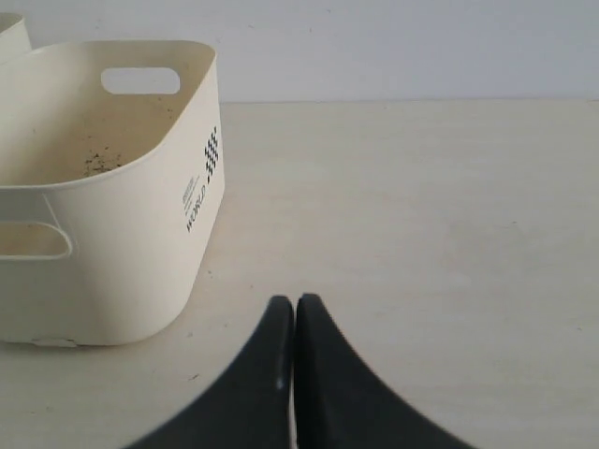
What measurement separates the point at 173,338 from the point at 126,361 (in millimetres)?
33

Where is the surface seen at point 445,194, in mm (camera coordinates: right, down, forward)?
(147, -12, 463)

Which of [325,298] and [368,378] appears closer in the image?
[368,378]

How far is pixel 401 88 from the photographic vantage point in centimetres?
64.6

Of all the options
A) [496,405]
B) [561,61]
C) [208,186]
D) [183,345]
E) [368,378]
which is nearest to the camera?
[368,378]

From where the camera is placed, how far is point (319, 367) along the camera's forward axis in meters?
0.082

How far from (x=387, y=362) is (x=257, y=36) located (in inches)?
18.38

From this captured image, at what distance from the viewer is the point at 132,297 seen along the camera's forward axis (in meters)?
0.294

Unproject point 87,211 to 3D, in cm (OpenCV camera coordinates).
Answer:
(-10.9, 0.3, 24.0)

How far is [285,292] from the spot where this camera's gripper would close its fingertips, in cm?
24.1

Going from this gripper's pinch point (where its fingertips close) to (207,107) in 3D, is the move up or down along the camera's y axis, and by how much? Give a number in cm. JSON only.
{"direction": "up", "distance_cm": 10.8}

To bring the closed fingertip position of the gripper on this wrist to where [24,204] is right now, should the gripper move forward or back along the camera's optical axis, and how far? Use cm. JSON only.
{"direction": "forward", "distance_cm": 11.1}

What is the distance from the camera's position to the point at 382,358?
30.7 cm

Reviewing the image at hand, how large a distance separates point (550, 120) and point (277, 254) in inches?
16.50

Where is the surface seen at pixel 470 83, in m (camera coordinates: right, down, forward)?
(0.236, -0.168, 0.637)

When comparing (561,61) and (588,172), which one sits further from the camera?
(561,61)

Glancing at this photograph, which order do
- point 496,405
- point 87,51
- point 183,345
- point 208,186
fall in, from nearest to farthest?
point 496,405, point 183,345, point 208,186, point 87,51

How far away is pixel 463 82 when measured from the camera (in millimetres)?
636

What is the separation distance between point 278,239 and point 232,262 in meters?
0.047

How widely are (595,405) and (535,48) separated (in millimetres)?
478

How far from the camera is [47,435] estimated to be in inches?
10.69

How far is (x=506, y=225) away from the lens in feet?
1.372

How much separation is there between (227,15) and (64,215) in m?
0.446

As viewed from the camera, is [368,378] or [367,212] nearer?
[368,378]

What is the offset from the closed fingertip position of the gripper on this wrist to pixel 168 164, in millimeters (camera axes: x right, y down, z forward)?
(-76, -57, 153)

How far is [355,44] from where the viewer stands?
61.5cm

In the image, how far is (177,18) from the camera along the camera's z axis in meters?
0.610
